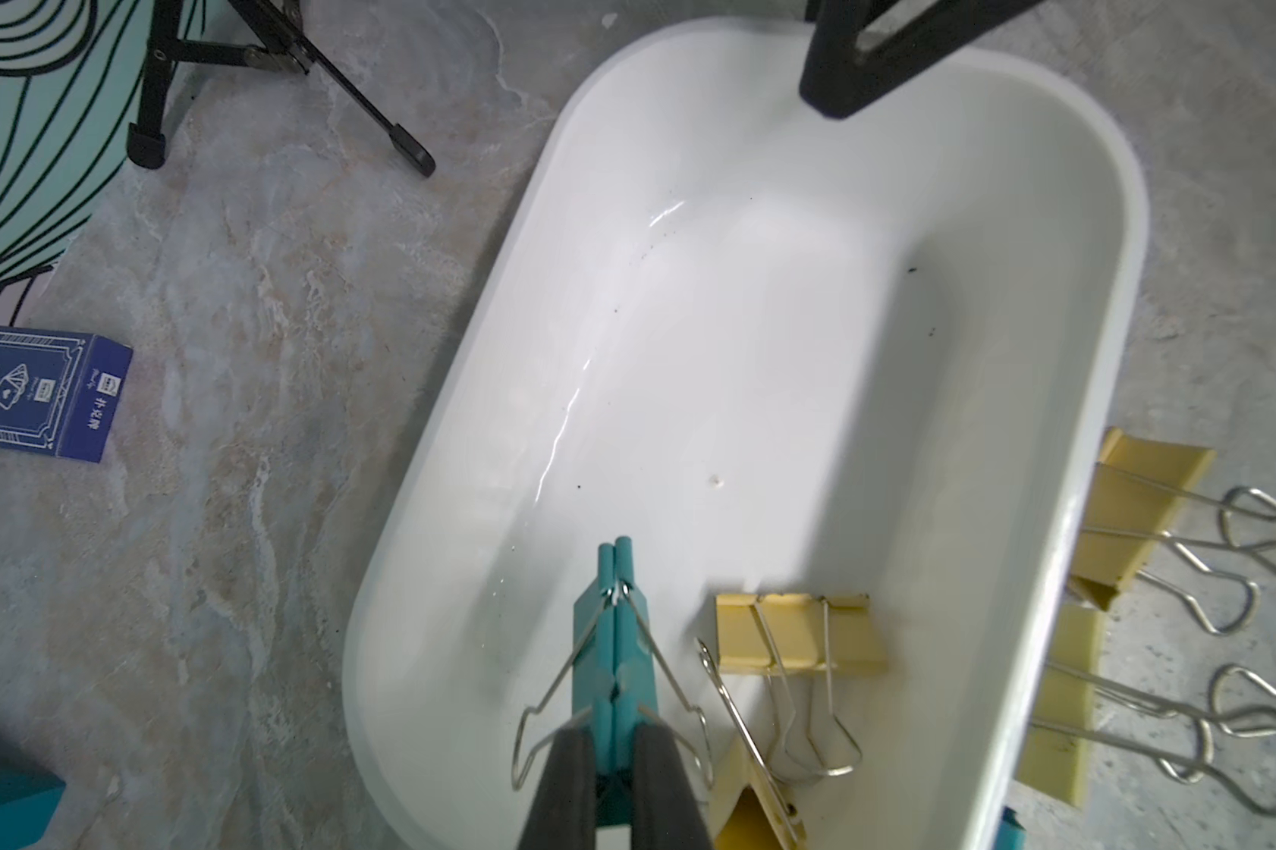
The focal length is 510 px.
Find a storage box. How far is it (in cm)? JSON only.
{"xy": [680, 315], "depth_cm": 21.2}
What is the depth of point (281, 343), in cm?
25.6
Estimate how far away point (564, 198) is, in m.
0.18
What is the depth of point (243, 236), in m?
0.28
